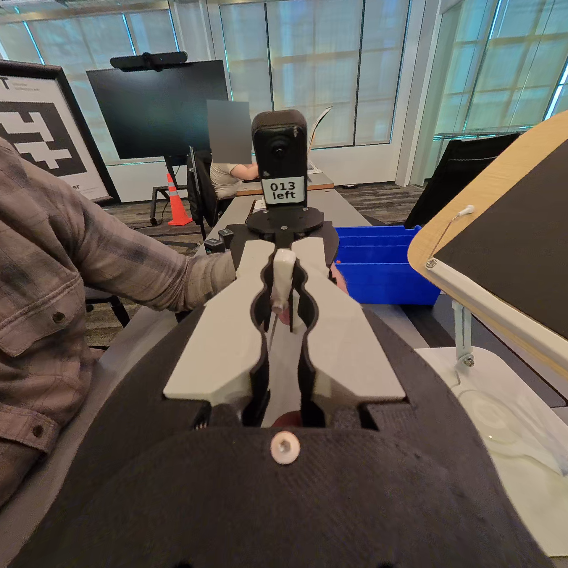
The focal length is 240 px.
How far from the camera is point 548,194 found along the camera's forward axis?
0.235m

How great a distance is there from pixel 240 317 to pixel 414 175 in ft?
18.715

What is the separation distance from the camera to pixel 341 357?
74 mm

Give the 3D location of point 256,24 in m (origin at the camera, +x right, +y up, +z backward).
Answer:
(-0.444, 4.125, -3.787)

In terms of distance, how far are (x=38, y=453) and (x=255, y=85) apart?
5.367 metres

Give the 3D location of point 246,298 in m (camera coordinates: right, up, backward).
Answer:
(-0.015, -0.006, -0.098)

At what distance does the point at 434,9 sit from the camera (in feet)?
11.580

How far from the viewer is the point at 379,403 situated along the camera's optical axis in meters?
0.063

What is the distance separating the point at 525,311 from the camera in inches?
7.88

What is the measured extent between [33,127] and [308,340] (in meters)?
0.833

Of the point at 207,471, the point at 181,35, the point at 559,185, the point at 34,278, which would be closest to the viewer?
the point at 207,471

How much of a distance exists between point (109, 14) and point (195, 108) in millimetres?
2382

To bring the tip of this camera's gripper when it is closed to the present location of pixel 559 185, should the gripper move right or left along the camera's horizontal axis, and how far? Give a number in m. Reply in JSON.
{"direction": "right", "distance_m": 0.267}

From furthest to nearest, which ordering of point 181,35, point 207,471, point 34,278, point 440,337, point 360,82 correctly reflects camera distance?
1. point 360,82
2. point 181,35
3. point 440,337
4. point 34,278
5. point 207,471

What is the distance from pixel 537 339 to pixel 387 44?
225.64 inches

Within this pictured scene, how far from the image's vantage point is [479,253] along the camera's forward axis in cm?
25.4

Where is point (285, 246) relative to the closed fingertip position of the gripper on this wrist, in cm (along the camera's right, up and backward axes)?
(0.1, 2.0, -6.8)

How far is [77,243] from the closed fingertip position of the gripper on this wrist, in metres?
0.334

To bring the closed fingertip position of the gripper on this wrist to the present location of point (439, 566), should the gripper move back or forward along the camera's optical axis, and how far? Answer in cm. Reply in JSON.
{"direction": "back", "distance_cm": 11.6}

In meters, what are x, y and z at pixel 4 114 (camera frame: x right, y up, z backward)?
(-0.592, 0.359, -0.505)

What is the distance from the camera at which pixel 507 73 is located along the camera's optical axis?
4.089 meters

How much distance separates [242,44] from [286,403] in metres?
5.461

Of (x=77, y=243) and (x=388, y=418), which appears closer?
(x=388, y=418)

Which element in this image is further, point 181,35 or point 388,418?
point 181,35

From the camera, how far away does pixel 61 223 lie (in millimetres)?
302

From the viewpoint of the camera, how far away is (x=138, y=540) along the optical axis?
38mm

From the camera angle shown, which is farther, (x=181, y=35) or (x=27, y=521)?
(x=181, y=35)
